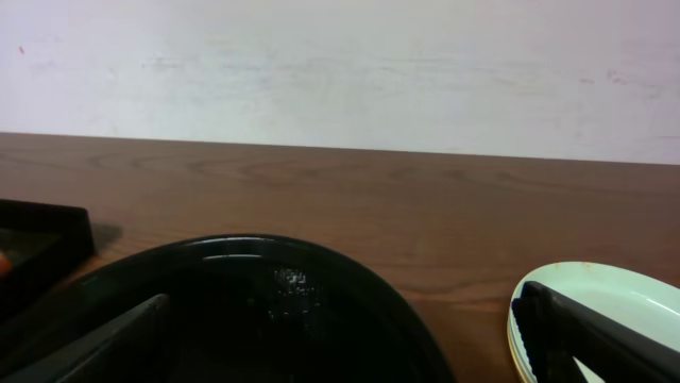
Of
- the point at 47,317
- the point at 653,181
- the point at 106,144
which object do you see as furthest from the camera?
the point at 106,144

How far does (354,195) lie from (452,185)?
14.7 cm

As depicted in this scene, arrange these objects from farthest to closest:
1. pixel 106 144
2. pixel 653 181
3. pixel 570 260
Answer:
1. pixel 106 144
2. pixel 653 181
3. pixel 570 260

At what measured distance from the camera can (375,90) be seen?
22.38 inches

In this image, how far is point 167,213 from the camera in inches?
17.57

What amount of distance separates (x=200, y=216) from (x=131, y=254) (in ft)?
0.294

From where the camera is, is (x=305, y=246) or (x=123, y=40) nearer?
(x=305, y=246)

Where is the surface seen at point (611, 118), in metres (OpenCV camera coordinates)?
(0.437, -0.114, 0.543)

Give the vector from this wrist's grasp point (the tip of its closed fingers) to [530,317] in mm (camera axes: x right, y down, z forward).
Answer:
(47, -4, -13)

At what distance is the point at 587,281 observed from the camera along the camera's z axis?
312 millimetres

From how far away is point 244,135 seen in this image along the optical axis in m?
0.640

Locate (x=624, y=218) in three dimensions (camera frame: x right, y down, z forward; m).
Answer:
(0.360, 0.036, 0.428)

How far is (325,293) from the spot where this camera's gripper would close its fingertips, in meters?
0.231

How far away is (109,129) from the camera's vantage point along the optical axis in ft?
2.216

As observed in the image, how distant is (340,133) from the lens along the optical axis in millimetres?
614

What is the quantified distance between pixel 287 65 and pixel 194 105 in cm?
19.3

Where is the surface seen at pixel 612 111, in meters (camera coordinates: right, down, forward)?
(0.434, -0.124, 0.538)

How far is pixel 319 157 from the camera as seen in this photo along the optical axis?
1.934 ft

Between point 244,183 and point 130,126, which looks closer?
point 244,183

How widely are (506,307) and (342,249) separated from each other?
16.8cm

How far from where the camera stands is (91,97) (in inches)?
25.39

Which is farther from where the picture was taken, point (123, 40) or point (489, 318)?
point (123, 40)

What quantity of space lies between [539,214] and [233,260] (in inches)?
14.85

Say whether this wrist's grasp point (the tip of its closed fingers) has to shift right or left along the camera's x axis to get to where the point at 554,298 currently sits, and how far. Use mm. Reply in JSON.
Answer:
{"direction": "right", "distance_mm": 48}

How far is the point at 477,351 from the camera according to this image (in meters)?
0.269

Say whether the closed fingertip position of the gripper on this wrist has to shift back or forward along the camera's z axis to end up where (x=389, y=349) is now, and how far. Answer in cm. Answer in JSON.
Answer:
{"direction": "forward", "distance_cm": 17.2}

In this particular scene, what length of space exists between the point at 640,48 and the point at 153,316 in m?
0.674
